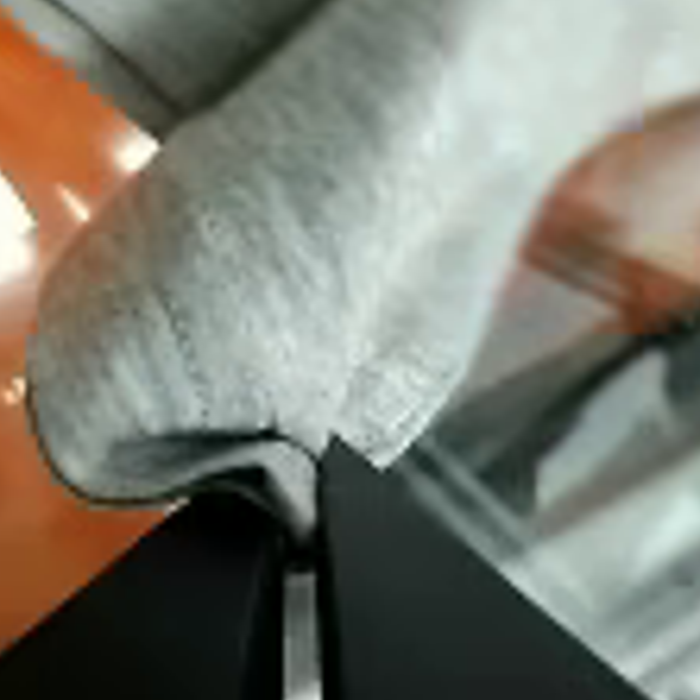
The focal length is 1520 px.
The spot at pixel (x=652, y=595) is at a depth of forty-three centimetres.
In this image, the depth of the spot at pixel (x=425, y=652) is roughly twelve centimetres.
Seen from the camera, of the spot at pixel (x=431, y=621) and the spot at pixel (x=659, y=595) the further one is the spot at pixel (x=659, y=595).
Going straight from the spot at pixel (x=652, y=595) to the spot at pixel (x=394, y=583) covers thirty-two centimetres.
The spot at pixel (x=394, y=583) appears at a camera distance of thirteen centimetres.
